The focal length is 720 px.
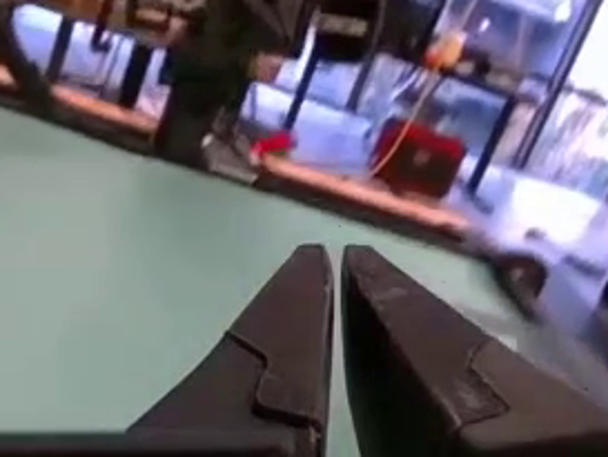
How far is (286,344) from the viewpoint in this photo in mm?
75

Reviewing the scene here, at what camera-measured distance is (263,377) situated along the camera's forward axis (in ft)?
0.225

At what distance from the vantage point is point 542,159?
4.318 metres

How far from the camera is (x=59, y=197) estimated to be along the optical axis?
1.821 feet

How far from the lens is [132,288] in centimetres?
46.4

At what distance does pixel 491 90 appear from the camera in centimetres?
410.6

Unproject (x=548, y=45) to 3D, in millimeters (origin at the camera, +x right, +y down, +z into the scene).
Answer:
(1405, -1053, 4135)

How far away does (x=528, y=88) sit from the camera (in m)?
4.198

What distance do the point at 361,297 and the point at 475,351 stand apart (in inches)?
0.72

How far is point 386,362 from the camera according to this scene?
0.080 meters

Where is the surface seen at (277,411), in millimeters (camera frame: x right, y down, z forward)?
(-2, 15, 63)

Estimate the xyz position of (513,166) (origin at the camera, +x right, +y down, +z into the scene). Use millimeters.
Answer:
(1239, -378, 4341)

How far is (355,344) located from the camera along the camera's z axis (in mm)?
95
